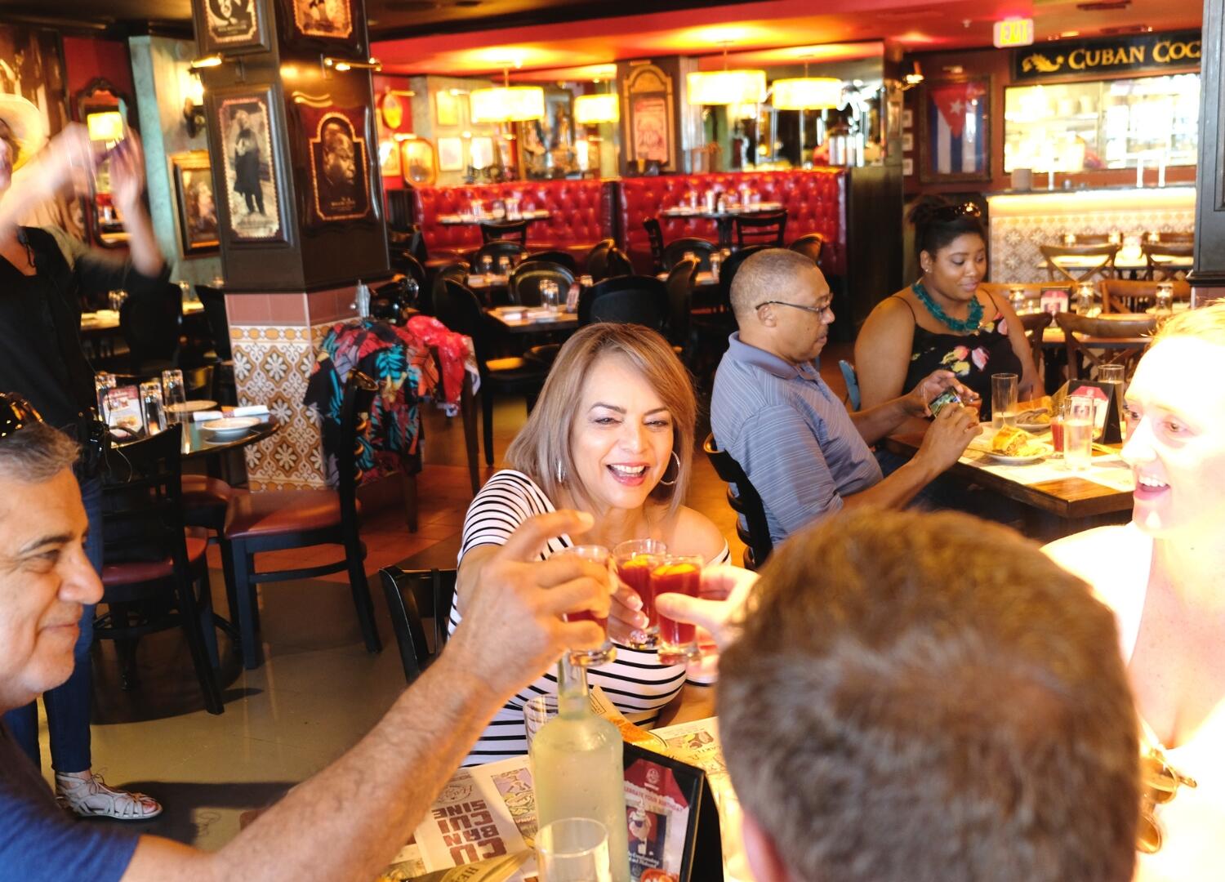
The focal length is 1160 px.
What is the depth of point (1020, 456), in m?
3.418
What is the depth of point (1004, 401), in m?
3.641
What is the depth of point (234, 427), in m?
4.453
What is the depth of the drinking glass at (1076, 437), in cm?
333.8
